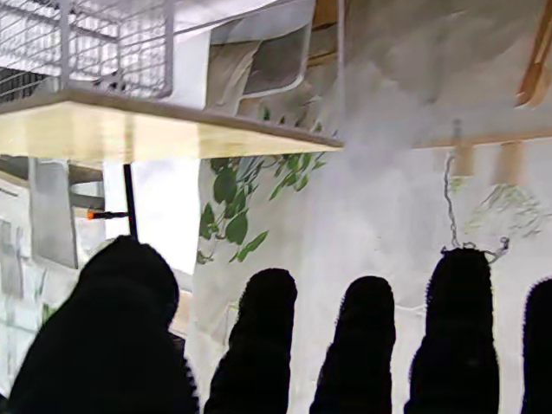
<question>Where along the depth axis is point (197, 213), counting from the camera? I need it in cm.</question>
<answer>105</answer>
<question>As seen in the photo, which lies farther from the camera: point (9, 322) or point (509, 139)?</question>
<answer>point (9, 322)</answer>
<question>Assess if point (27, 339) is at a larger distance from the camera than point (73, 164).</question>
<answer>yes</answer>
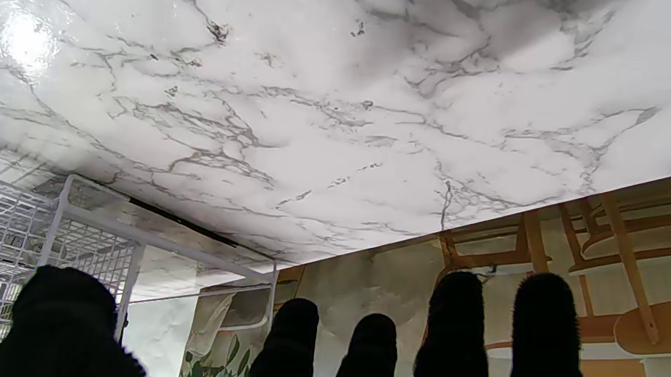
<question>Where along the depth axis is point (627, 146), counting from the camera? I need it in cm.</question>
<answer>25</answer>
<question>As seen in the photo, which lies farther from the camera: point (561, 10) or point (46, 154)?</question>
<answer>point (46, 154)</answer>
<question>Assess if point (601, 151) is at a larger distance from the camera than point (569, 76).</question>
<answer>yes</answer>
